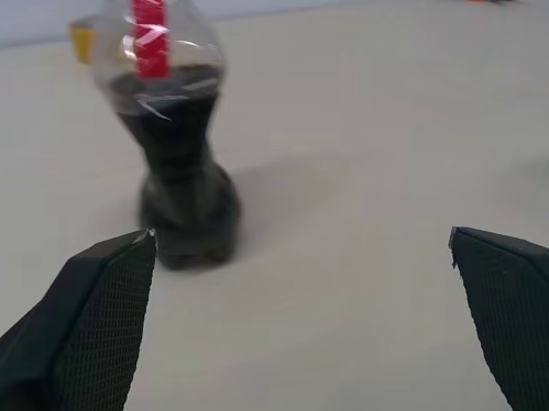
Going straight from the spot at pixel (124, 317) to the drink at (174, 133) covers 0.113m.
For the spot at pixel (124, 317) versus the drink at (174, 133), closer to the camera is the spot at pixel (124, 317).
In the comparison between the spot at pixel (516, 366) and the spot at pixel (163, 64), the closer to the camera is the spot at pixel (516, 366).
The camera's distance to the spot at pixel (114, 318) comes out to 0.076m.
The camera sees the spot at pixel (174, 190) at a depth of 0.203m.
